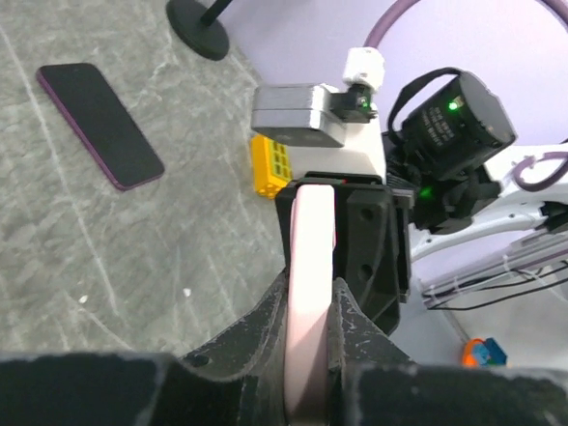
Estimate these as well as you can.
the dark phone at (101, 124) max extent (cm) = 15.0
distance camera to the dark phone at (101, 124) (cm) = 44.8
